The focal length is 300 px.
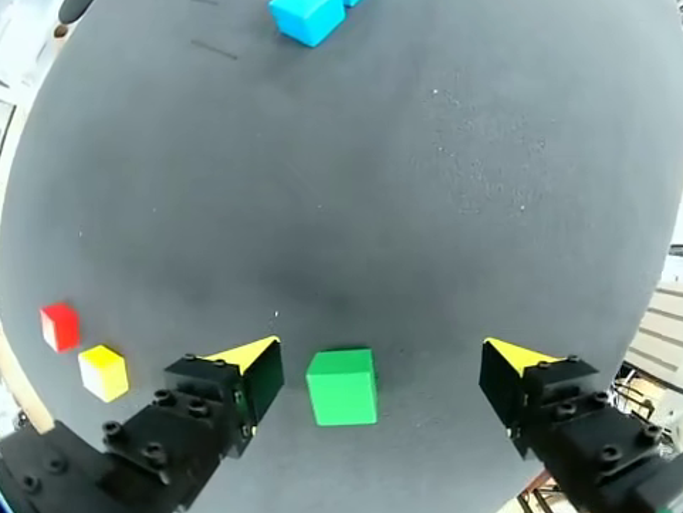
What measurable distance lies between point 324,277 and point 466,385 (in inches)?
4.09

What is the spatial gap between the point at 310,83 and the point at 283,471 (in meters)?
0.255

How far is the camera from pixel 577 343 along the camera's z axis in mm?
143

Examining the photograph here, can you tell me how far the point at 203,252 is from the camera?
16.4 centimetres

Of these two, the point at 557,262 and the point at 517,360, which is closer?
the point at 517,360

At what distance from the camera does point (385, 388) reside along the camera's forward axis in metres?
0.159

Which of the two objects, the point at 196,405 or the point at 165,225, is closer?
the point at 196,405

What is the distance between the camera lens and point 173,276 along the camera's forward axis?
0.551 ft

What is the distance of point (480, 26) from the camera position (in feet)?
0.442

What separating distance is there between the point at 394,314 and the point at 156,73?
23.6cm

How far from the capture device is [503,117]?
0.139 m

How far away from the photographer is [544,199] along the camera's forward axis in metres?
0.140

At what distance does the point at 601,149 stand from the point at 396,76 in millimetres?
145

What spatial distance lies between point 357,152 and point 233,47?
117 millimetres

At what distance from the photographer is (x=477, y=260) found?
14.8 cm

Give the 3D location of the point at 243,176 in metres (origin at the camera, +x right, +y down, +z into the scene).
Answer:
(-0.056, -0.043, 0.158)

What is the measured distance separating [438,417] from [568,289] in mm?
112

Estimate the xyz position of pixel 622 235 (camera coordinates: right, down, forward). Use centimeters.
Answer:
(18.7, -1.0, 13.4)

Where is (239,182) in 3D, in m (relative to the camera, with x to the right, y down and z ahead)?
(-0.059, -0.040, 0.159)

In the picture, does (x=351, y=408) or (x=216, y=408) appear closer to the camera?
(x=216, y=408)

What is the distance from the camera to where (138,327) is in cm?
17.5
